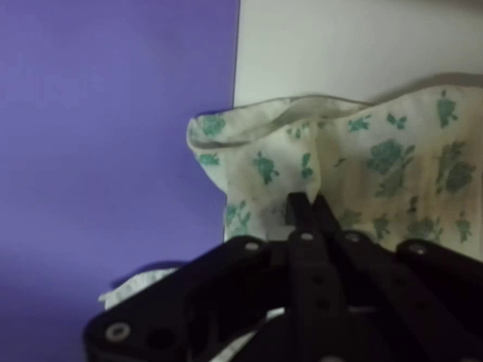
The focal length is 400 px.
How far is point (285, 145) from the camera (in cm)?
17.8
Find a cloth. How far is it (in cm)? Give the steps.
Position in the image: (397, 166)
Opposite edges: (194, 152), (481, 172)
Span in pixels = sqrt((481 - 194)**2 + (172 - 152)**2) = 288 px
True span ~ 13.9 cm
Depth = focal length * true span / span in pixels = 400 * 13.9 / 288 = 19.3 cm
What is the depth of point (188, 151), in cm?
20.7
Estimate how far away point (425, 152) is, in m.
0.18
